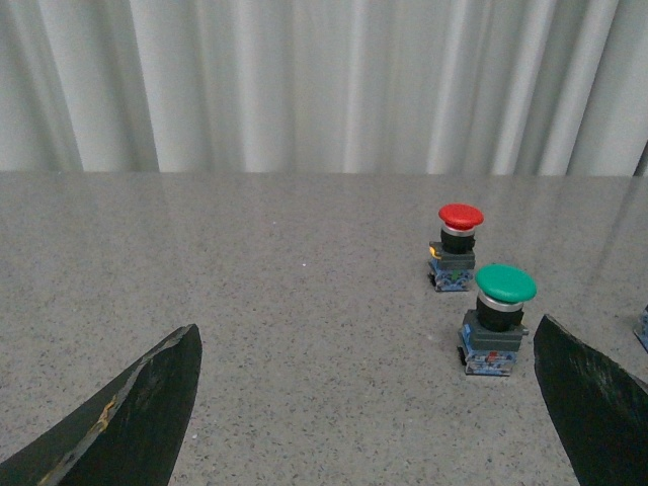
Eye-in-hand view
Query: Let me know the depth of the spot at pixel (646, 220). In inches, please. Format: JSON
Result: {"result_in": 20.6}
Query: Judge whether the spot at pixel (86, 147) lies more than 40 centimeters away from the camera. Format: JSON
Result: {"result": true}
